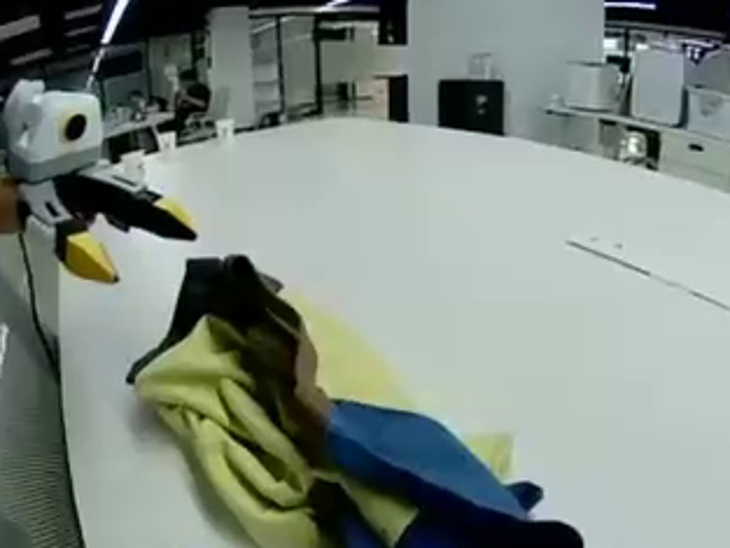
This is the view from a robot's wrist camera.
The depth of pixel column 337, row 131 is 1.591 m.
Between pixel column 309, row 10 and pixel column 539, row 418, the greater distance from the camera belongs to pixel column 309, row 10.
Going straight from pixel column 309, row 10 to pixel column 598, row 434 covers 6.482 m.
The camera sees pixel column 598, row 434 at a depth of 0.263 m.
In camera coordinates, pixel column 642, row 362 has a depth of 0.328 m.
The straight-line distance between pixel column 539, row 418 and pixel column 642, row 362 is 0.114 m.
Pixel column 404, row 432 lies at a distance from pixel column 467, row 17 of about 3.220 m.
